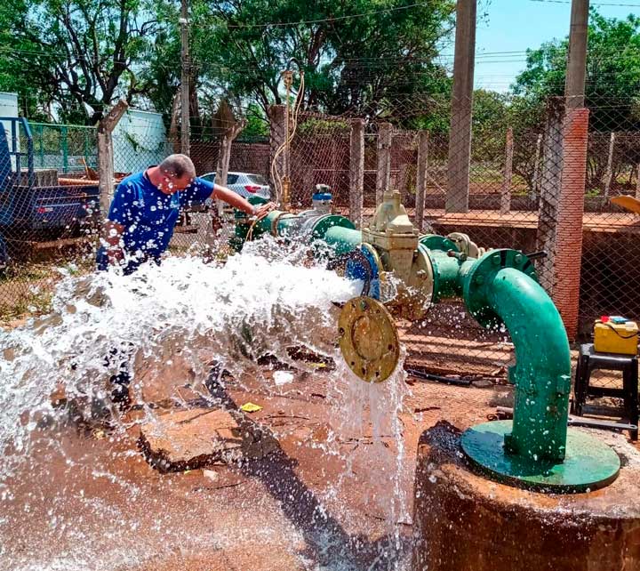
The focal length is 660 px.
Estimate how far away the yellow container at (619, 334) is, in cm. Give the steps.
Opposite edges: (593, 336), (638, 336)
True size ≈ 28.7 cm
Size in pixels = 638 − 593 = 45 px
Depth = focal length × true size / size in pixels = 660 × 28.7 / 45 = 420.9 cm
